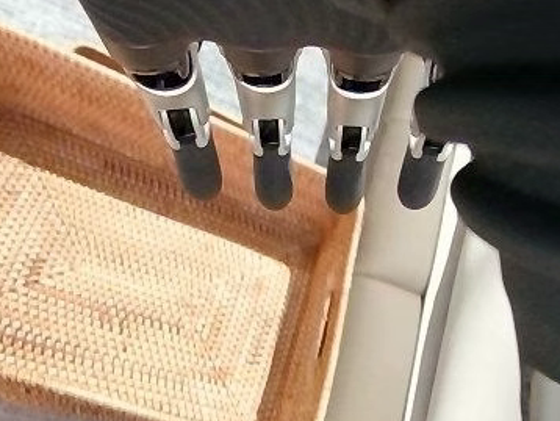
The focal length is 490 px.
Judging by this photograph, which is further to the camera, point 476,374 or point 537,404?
point 476,374

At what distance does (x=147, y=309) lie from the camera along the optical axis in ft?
1.609

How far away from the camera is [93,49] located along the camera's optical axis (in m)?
0.601

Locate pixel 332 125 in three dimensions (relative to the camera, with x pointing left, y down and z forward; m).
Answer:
(-0.016, -0.025, 0.158)

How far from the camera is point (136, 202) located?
54.0cm

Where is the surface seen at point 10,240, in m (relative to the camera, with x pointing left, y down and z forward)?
(0.258, 0.031, 0.480)

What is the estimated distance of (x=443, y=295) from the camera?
45.9 centimetres

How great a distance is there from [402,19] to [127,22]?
0.054 m

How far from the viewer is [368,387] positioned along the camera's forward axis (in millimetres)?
406

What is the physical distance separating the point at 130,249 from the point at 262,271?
141 mm

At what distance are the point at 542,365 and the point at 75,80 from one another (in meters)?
0.485

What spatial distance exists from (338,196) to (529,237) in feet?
0.406

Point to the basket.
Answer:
(25, 260)

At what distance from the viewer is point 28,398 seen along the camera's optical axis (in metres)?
0.366

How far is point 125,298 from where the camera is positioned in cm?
48.8

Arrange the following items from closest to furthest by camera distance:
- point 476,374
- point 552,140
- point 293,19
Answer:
1. point 552,140
2. point 293,19
3. point 476,374

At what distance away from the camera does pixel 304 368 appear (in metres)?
0.456

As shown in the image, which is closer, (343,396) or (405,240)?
(343,396)
